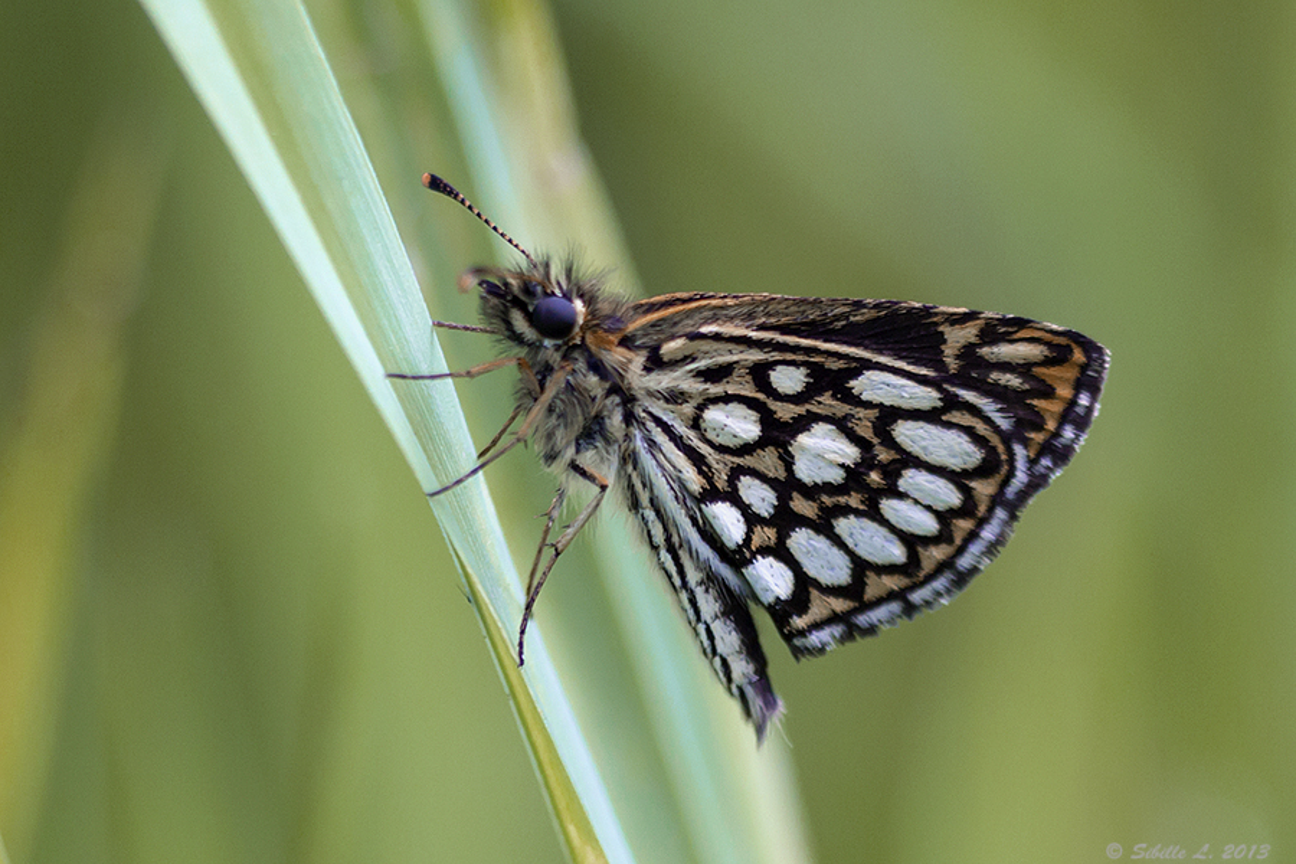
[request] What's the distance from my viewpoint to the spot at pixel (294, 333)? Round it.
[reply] ~3cm
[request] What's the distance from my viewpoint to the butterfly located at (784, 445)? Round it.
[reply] ~4cm
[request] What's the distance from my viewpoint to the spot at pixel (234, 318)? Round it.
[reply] ~3cm
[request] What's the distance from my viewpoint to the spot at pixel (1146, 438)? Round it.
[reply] ~4cm
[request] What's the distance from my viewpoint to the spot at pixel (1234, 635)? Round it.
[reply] ~4cm
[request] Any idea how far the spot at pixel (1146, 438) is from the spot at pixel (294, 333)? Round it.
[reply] ~3cm
